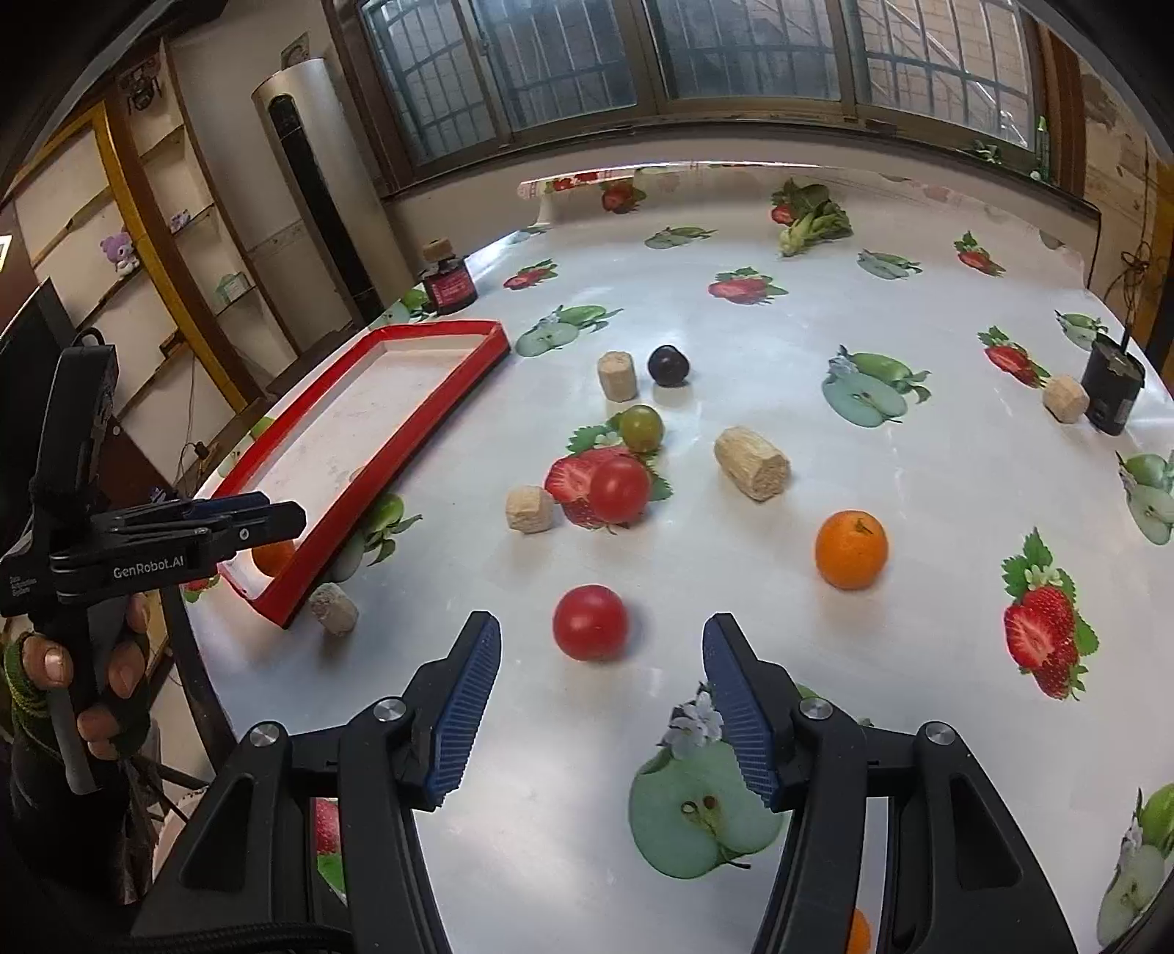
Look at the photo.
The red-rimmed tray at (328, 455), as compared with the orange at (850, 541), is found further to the left in the image.
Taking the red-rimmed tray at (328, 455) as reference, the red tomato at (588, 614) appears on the right side in the photo.
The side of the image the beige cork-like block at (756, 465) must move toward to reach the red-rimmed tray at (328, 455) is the left.
